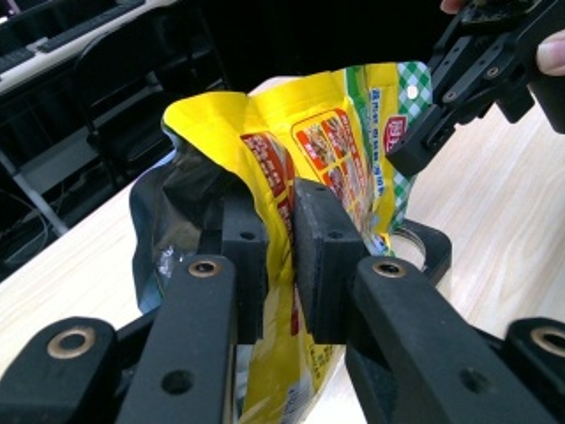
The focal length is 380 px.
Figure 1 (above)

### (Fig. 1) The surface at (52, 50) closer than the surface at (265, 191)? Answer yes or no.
No.

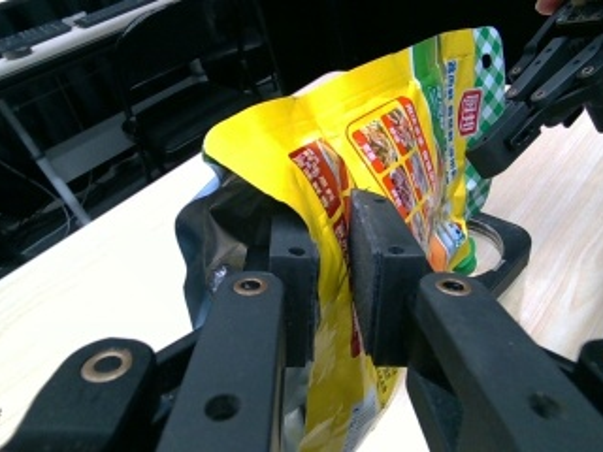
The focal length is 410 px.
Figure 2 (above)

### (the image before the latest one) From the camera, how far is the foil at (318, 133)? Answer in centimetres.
15.1 centimeters.

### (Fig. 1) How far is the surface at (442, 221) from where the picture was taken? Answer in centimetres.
38.4 centimeters.

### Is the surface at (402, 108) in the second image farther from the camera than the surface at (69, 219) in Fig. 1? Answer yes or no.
No.

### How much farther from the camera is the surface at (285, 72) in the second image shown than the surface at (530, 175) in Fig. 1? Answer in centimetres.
148.5 centimeters.

